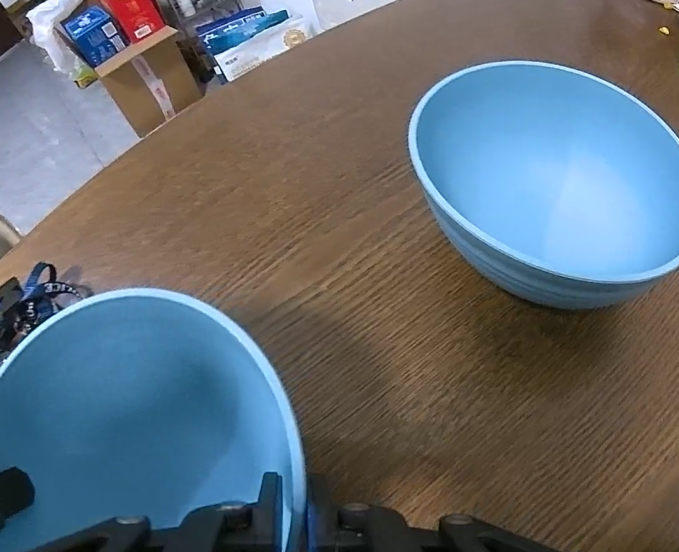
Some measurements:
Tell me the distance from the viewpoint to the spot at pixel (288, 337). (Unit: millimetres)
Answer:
249 millimetres.
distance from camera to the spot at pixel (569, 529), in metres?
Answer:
0.174 metres.
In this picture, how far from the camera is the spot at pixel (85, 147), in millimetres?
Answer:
1779 millimetres.
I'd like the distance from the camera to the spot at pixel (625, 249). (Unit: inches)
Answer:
9.0 inches.
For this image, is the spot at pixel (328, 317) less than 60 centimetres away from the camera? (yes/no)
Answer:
Yes.
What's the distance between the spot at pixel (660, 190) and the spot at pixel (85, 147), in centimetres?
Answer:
206.7 centimetres.
